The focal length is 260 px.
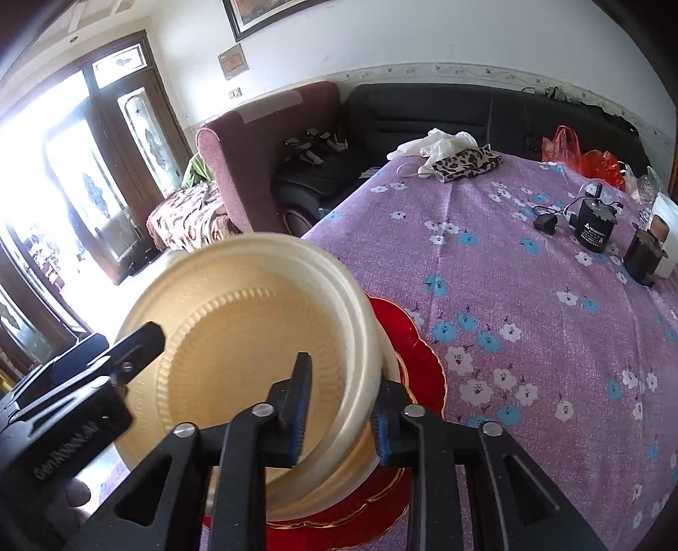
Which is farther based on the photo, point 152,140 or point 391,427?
point 152,140

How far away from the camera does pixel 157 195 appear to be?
89.98 inches

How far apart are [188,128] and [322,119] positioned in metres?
2.096

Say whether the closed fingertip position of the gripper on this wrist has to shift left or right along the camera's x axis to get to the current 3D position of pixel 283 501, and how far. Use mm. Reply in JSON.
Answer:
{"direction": "left", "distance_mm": 17}

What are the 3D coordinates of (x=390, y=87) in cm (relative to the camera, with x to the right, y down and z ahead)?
(31.5, -116.5, 111.3)

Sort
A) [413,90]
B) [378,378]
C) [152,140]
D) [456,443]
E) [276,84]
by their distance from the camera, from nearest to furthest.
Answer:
[456,443] < [378,378] < [413,90] < [276,84] < [152,140]

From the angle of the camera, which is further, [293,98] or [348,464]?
[293,98]

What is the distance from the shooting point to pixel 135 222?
7.177 feet

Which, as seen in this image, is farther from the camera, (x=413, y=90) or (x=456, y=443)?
(x=413, y=90)

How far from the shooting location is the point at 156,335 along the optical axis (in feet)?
0.377

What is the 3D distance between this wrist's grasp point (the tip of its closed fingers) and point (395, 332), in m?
0.061

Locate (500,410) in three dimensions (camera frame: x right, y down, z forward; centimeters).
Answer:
(12.4, 8.9, 15.2)

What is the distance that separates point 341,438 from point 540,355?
0.652ft

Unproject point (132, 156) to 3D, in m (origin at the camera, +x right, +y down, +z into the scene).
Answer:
(-2.161, -1.453, 1.858)

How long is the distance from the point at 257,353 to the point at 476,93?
1.484 m

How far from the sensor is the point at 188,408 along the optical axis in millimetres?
127

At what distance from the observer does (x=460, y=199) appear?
337 millimetres

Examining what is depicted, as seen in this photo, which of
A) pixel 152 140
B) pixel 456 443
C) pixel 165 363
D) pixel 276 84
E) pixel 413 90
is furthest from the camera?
pixel 152 140

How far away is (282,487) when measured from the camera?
0.063m

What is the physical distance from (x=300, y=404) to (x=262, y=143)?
1.277 m

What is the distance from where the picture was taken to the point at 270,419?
71 millimetres

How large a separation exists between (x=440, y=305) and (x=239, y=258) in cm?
17.7

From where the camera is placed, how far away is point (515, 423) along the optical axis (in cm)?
14.1

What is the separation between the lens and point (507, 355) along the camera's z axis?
0.587 ft

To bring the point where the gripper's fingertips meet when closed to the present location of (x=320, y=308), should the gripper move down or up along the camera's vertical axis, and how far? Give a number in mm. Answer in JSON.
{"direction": "up", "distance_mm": 28}

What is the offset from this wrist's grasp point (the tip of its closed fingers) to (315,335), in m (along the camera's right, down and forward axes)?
(-0.012, -0.013, 0.015)

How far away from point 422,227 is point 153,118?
10.665ft
